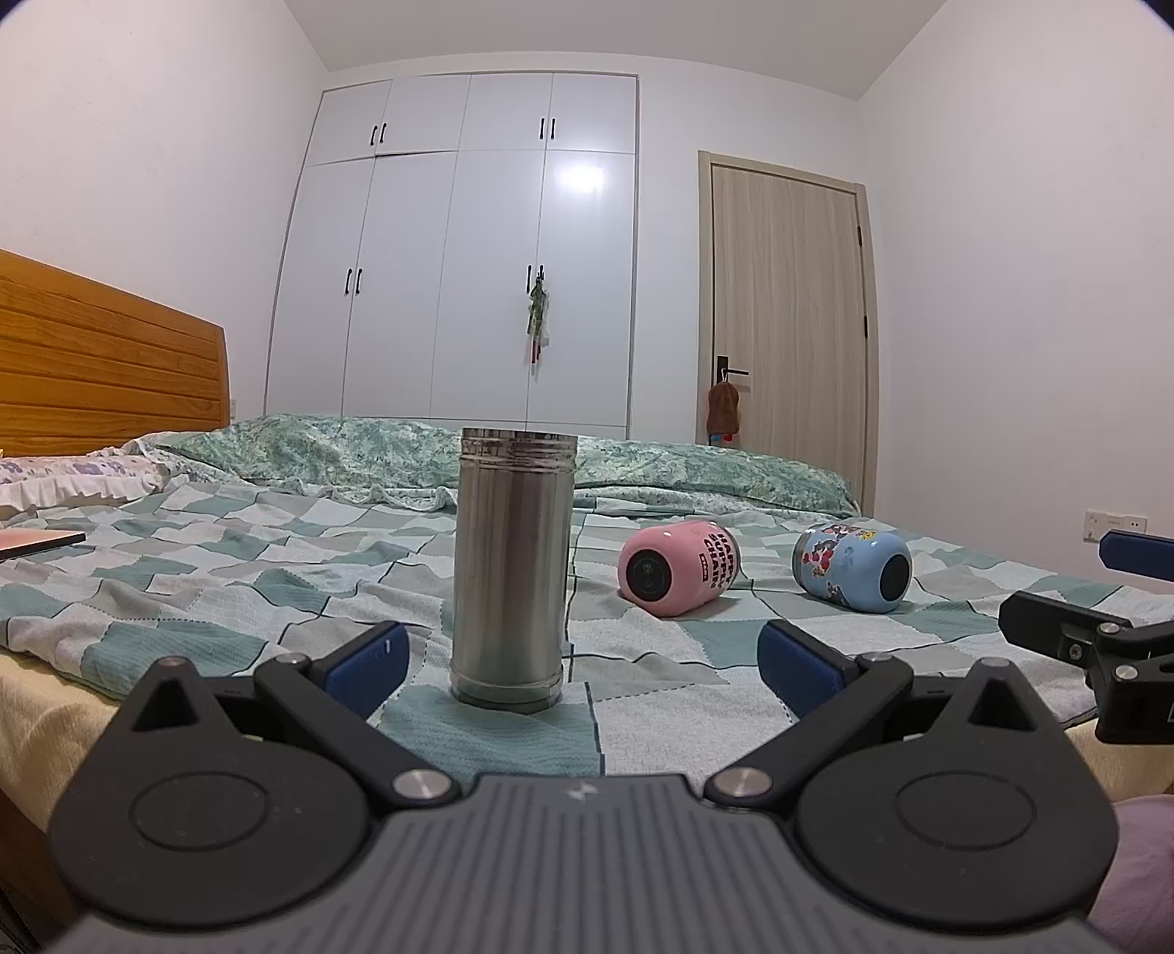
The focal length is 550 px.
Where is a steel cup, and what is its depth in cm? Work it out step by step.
Location: (512, 566)
Edges: (454, 567), (566, 574)
Span in pixels = √((566 - 454)² + (574 - 567)²) = 112 px
Physical span ≈ 5.7 cm
Depth = focal length × physical span / span in pixels = 550 × 5.7 / 112 = 28.0 cm
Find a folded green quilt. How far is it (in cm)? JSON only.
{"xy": [661, 463], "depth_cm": 118.7}
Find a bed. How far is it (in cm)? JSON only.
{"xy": [221, 588], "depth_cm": 35.2}
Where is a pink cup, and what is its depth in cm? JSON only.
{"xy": [677, 566], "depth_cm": 44.8}
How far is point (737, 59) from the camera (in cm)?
217.0
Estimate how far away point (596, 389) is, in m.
2.328
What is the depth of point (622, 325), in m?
2.315
